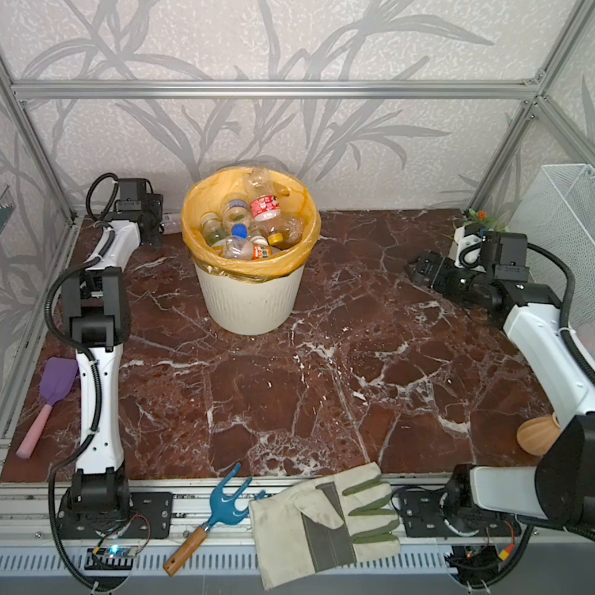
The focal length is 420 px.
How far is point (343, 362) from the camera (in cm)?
93.9
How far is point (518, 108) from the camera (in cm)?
101.7
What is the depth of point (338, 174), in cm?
117.9
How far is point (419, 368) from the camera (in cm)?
93.3
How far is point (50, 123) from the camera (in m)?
1.040
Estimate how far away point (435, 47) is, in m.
0.914
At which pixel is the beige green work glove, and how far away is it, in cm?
(349, 515), 74.1 cm
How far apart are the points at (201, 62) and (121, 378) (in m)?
0.712
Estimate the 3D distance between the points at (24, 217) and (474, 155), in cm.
117.5
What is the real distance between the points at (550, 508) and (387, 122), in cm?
84.9
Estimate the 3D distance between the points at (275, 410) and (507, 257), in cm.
52.0
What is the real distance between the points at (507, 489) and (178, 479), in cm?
54.1
